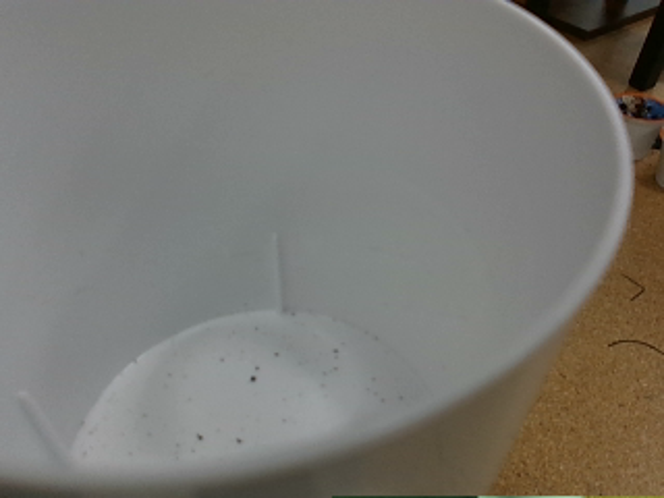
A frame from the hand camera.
Question: How far is the spot at [644, 34] from where the picture was taken? Measure in m.
Answer: 0.732 meters

Question: How far are the spot at [646, 164] and the spot at [577, 355] from each other? Measure in m.
Answer: 0.234 meters

Question: Need depth of the spot at [577, 355] from the camera. Measure in m.
Answer: 0.391 meters

Question: Straight-line distance, the spot at [635, 42] to the spot at [627, 121]? Measure in m.
Answer: 0.251 meters

